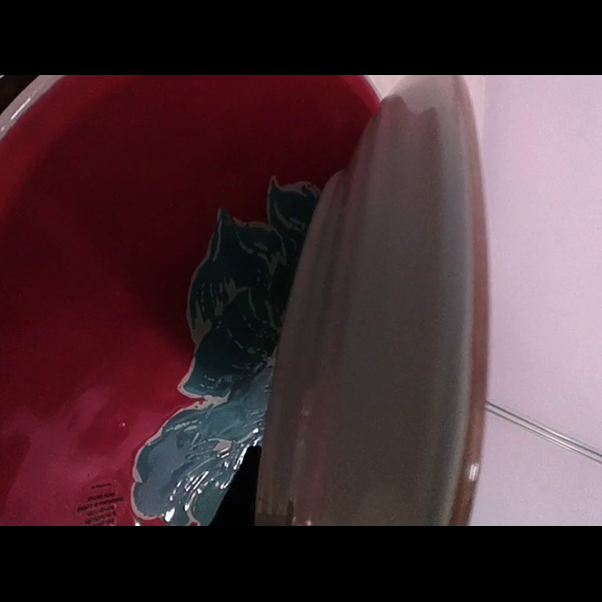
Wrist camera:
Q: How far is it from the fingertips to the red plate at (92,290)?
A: About 0.07 meters straight-line.
